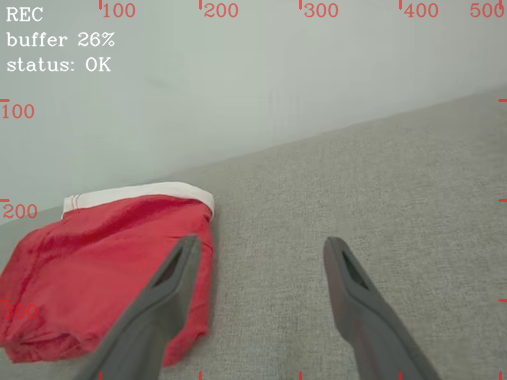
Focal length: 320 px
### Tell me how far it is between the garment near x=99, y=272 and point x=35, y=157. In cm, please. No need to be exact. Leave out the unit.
60

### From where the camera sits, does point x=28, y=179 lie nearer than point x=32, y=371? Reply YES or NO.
NO

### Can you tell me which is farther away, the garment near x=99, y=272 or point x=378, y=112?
point x=378, y=112

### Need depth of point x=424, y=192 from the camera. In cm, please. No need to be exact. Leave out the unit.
22

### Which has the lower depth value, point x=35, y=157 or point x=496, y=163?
point x=496, y=163

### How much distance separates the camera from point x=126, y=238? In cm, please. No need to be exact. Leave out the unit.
25

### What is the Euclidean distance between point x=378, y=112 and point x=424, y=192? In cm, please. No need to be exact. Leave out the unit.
33

